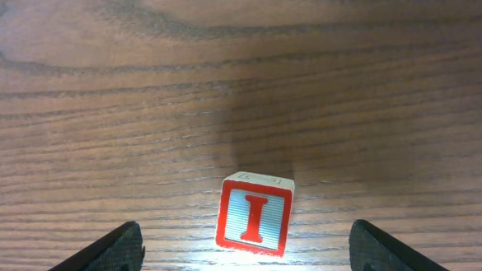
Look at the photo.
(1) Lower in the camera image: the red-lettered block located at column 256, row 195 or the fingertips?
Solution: The fingertips
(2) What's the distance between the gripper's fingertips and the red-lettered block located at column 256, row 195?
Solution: Around 19 millimeters
